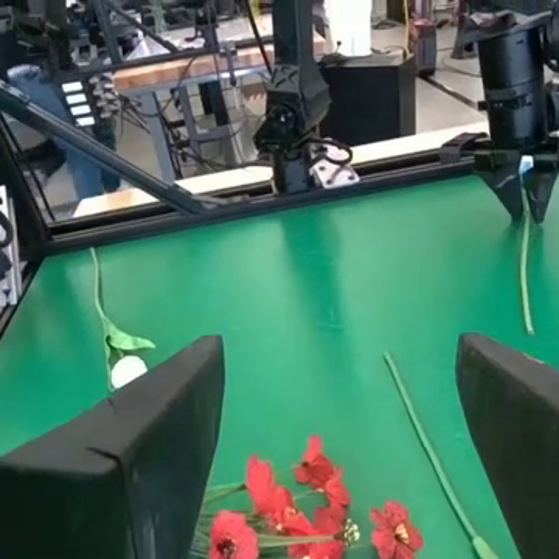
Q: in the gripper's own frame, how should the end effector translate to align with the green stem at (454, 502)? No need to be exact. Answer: right: 9 centimeters / down: 19 centimeters
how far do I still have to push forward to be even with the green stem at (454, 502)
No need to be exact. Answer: 15 centimeters
